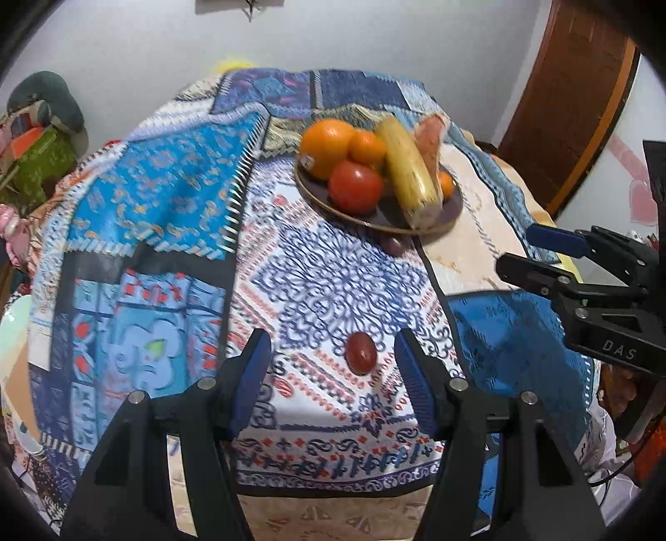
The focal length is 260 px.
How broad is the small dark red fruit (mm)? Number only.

21

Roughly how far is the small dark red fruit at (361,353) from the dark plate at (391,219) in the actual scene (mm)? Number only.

139

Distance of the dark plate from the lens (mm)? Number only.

240

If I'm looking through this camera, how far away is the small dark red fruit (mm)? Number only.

153

